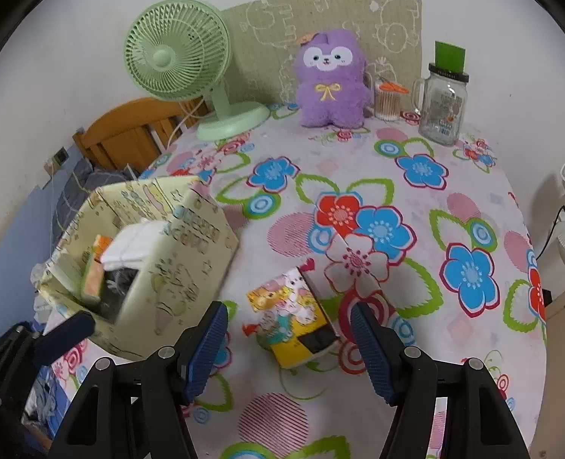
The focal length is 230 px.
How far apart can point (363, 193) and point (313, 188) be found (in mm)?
64

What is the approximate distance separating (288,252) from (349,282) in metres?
0.070

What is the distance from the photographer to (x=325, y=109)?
0.366 meters

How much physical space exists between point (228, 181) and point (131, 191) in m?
0.152

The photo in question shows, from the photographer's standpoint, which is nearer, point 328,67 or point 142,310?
point 142,310

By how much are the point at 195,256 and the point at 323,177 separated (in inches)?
7.88

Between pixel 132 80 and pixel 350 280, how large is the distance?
20.31 inches

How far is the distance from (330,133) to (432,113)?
0.616 ft

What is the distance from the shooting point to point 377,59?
14.17 inches

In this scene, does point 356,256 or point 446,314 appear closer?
point 446,314

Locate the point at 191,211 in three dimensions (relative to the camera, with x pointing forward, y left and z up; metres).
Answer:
(0.170, 0.071, 0.015)

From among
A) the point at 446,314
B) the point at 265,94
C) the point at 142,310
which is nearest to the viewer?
the point at 142,310

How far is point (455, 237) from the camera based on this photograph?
8.16 inches

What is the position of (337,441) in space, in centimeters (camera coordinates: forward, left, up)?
(11.7, -4.0, -15.8)

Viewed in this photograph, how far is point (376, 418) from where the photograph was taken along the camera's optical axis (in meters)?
0.123

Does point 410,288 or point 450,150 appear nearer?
point 410,288

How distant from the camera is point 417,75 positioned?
1.144 ft

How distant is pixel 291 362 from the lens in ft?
0.492

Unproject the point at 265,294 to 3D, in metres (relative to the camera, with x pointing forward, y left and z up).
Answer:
(0.188, 0.014, -0.054)

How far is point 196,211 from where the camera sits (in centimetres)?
17.6

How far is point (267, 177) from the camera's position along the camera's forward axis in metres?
0.325

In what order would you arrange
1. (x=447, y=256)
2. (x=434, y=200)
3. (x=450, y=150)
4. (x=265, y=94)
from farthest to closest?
(x=265, y=94), (x=450, y=150), (x=434, y=200), (x=447, y=256)

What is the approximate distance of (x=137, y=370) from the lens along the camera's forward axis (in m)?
0.061
